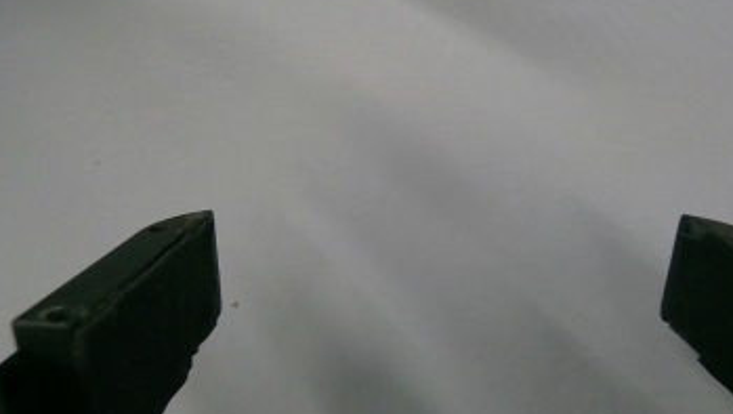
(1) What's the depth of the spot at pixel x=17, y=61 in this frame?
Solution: The z-distance from the camera to the spot at pixel x=17, y=61 is 20.2cm.
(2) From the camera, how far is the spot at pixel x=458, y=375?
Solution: In camera coordinates, the spot at pixel x=458, y=375 has a depth of 11.4cm.
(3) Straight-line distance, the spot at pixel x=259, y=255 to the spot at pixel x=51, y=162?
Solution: Straight-line distance, the spot at pixel x=259, y=255 to the spot at pixel x=51, y=162: 9.1cm.
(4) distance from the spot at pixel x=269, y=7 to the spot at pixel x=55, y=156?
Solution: The direct distance between the spot at pixel x=269, y=7 and the spot at pixel x=55, y=156 works out to 10.4cm.
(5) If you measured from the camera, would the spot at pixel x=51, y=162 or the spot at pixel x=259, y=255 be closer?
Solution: Measured from the camera, the closer of the spot at pixel x=51, y=162 and the spot at pixel x=259, y=255 is the spot at pixel x=259, y=255.
